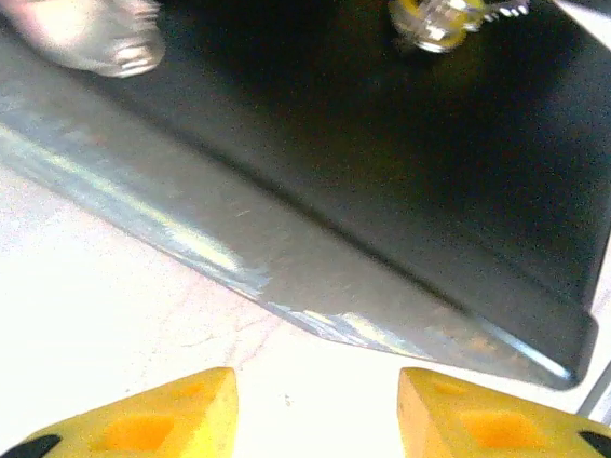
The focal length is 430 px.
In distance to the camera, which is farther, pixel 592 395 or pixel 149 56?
pixel 592 395

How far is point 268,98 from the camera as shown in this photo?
75mm

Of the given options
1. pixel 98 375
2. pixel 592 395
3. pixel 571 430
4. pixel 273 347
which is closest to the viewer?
pixel 571 430

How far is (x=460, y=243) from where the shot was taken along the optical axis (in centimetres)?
7.8

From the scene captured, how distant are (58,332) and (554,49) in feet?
0.79

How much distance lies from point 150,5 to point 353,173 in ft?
0.15

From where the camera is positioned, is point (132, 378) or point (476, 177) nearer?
point (476, 177)

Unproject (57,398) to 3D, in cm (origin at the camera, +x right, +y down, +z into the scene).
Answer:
(-12.5, 8.5, 21.4)

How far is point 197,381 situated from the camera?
8.3 centimetres

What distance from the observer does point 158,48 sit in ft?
0.23

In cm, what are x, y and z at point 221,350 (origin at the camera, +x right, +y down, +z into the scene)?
(-4.7, 6.8, 23.9)

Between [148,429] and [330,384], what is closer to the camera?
[148,429]

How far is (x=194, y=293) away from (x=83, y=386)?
72mm

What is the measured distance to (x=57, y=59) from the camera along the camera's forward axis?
0.217ft

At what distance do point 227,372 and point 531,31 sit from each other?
0.11 metres

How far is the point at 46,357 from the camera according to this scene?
0.21 metres

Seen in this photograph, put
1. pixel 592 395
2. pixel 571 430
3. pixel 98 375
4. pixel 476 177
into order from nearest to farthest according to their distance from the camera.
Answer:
1. pixel 571 430
2. pixel 476 177
3. pixel 98 375
4. pixel 592 395

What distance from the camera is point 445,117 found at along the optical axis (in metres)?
0.09

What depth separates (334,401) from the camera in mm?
253

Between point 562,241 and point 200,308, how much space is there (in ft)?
0.64

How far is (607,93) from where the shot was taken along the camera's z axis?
0.11 m

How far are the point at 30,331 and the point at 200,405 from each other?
18.7 centimetres

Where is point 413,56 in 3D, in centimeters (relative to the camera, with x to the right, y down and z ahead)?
(2.3, -3.6, 8.7)
